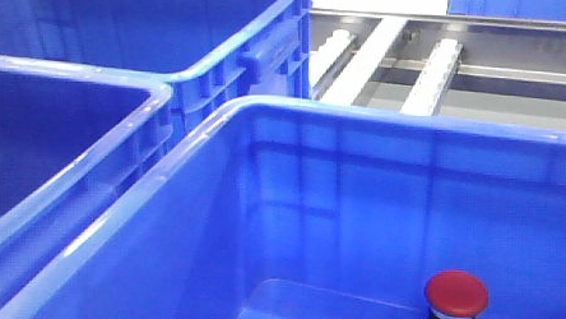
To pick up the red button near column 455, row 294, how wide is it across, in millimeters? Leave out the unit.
36
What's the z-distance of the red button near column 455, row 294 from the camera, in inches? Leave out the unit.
14.7
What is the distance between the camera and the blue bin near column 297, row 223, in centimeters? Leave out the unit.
45.4
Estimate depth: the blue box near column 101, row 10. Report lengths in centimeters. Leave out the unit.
76.7
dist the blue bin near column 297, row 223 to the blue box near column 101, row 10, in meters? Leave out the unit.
0.473
